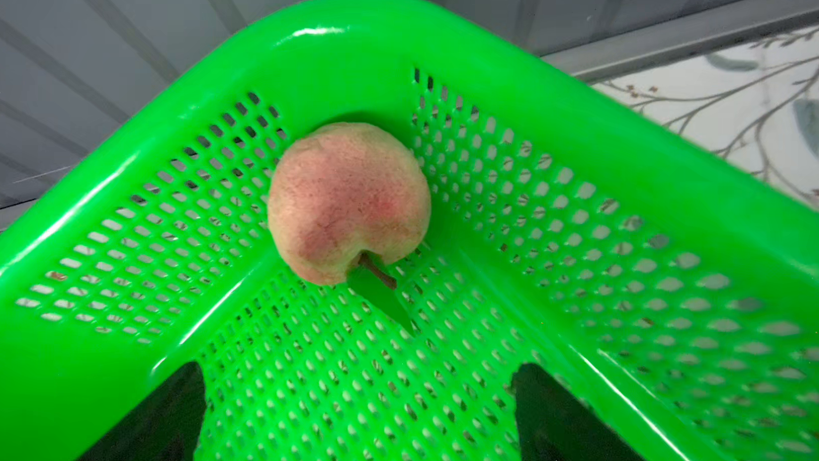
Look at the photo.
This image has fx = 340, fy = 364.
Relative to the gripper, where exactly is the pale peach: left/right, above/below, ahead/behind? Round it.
1 cm to the left, 3 cm up and 5 cm forward.

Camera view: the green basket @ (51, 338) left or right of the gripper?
Left.

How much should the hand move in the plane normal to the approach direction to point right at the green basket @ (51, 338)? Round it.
14 cm to the left and 3 cm down.

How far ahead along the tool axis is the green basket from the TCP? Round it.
4 cm.

